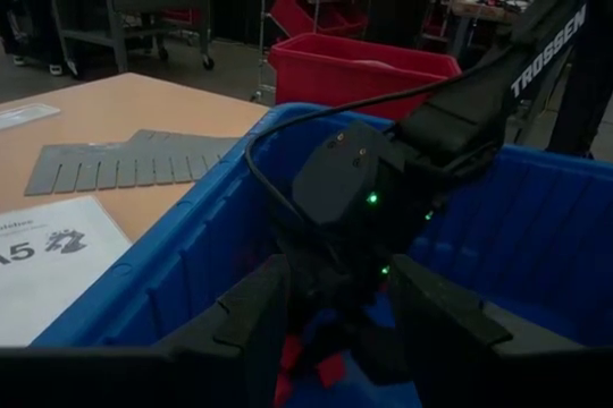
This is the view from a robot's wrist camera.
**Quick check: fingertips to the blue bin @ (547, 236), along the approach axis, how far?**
~23.4 centimeters

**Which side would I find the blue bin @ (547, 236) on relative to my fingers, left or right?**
right

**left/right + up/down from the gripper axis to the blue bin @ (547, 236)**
22.8 centimeters right, 9.5 centimeters down

